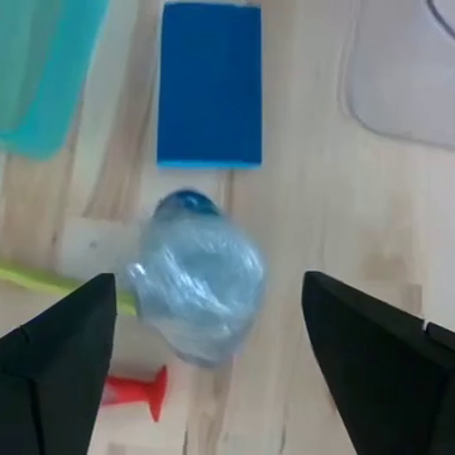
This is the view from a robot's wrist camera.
Operator: Is the blue sponge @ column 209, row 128 on the gripper's line, within 0.049 m? Reply YES or NO.
Robot: YES
Operator: How far in front of the tool tip does the blue sponge sit along the gripper's pointing direction, ignoring sideways offset? Measure in meters. Leave out the unit.
Robot: 0.157
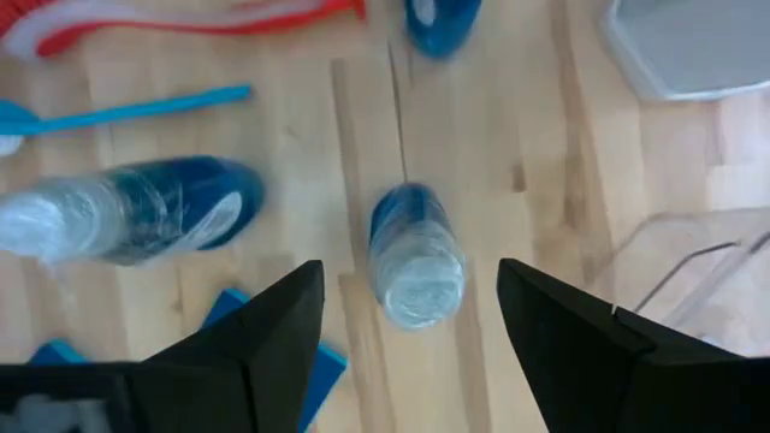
Operator: How far in front of the tool tip does the blue brush @ column 22, row 124 sit along the gripper's pointing direction, ignoring sideways offset? Measure in meters. Leave out the unit.
Robot: 0.175
